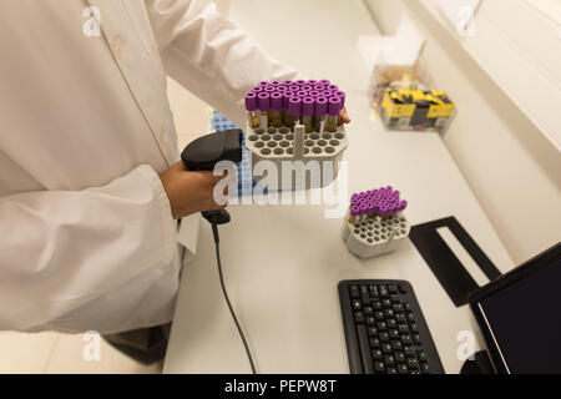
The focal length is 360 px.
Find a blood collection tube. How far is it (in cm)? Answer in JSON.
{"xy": [307, 114], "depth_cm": 57.3}
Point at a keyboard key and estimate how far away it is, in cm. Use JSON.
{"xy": [364, 349], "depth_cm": 64.5}
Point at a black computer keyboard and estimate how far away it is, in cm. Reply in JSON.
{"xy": [387, 329], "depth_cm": 66.8}
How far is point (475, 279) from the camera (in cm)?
76.3
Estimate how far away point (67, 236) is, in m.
0.516
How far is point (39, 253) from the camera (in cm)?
49.7
